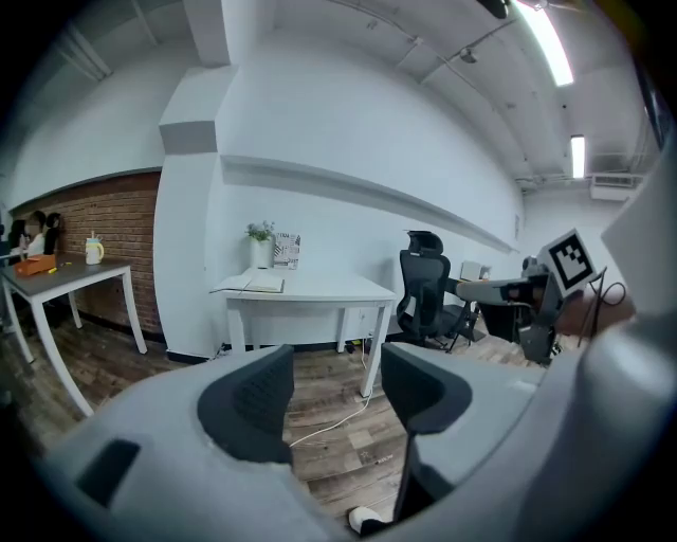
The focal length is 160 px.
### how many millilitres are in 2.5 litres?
2.5 litres is 2500 millilitres.

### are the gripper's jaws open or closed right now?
Open, with nothing between them

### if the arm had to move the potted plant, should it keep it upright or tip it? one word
Upright

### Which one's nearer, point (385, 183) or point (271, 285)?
point (271, 285)

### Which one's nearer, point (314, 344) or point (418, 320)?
point (418, 320)

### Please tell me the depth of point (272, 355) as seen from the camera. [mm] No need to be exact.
77 millimeters

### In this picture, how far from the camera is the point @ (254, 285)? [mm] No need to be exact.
616 millimeters

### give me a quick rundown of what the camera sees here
It's a wide fisheye view of a white-walled room with a wood-look floor, seen past a gripper with dark fingertips. A white table with a potted plant stands against the wall, with a black office chair to its right. On the left there's a darker-topped table in front of a brick wall, with people in the background.

